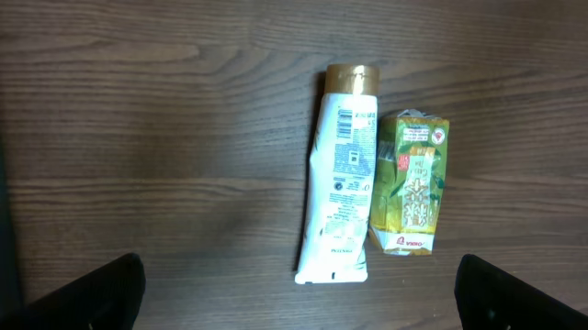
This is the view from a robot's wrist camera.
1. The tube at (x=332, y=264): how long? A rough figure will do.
From one end to the other, the tube at (x=332, y=264) is roughly 204 millimetres.
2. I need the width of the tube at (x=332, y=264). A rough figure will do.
The tube at (x=332, y=264) is roughly 58 millimetres across.
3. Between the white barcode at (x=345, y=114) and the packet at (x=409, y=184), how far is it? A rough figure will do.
The packet at (x=409, y=184) and the white barcode at (x=345, y=114) sit about 83 millimetres from each other.
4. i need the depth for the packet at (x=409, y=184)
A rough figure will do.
The distance between the lens and the packet at (x=409, y=184) is 259 millimetres.
